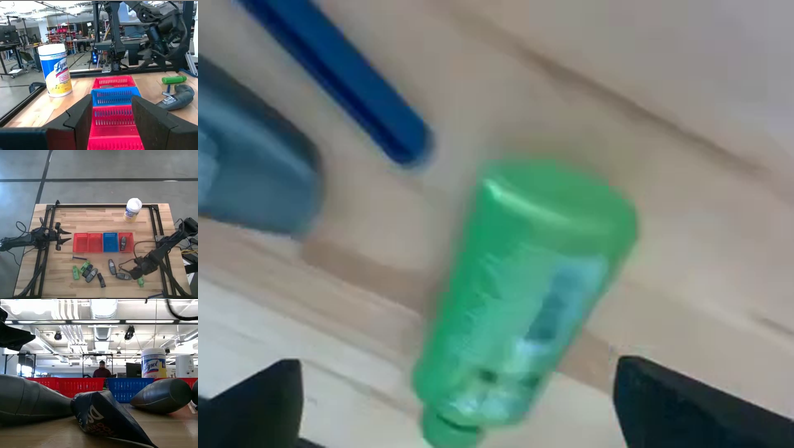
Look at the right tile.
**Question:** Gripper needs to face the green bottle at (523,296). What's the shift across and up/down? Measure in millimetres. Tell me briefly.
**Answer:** You'd go 14 millimeters to the right and 9 millimeters up.

